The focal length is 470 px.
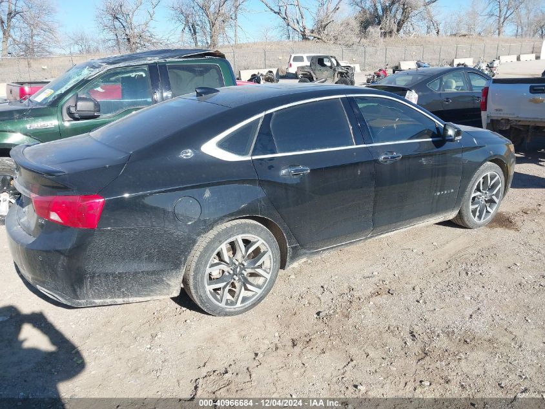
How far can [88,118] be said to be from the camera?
5.56 meters

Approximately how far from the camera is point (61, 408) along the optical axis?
265cm

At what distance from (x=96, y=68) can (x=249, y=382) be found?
448 cm

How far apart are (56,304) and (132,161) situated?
1.46 m

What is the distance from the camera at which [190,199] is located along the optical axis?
3190 millimetres

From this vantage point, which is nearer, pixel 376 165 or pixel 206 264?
pixel 206 264

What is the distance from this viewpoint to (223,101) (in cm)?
387

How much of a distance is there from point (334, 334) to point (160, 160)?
174cm

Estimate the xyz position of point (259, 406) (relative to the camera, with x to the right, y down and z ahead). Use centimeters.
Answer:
(-7, 116, 268)

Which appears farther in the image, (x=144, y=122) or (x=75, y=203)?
(x=144, y=122)

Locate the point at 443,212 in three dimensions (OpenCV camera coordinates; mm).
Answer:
(1761, 80, 4784)

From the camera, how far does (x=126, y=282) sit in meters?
3.13

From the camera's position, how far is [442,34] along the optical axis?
245 feet

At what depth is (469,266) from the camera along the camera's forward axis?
4362 mm

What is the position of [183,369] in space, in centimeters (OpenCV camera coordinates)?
(-57, 106, 300)

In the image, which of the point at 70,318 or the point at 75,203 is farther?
the point at 70,318

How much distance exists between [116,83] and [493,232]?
188 inches

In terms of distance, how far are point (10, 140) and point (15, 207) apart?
1.93 m

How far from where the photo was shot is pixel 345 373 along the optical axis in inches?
116

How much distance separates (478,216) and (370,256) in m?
1.47

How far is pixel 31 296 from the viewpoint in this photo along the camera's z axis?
385cm
